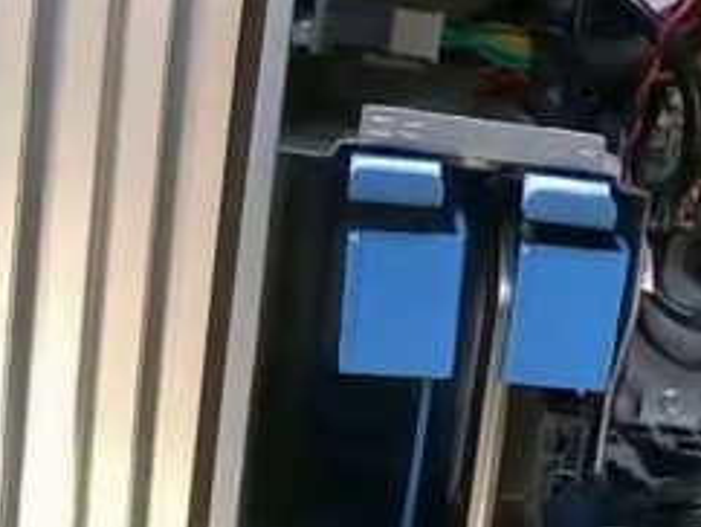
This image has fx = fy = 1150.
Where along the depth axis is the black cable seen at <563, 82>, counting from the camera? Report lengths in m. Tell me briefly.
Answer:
0.293 m from the camera.
